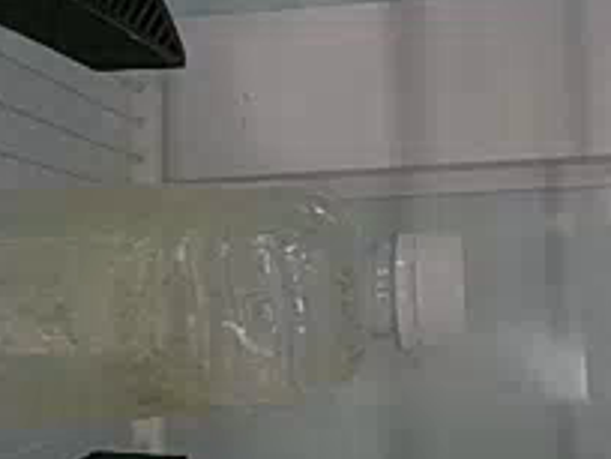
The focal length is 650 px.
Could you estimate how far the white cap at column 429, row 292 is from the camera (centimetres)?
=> approximately 15.8 centimetres
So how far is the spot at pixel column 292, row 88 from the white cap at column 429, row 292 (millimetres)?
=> approximately 193 millimetres
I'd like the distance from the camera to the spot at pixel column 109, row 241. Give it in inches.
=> approximately 6.6 inches
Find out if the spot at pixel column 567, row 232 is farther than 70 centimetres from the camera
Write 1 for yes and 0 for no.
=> 0
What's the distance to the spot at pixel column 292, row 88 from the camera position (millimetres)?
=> approximately 328 millimetres
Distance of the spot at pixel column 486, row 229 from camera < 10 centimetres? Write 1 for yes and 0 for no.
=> 0
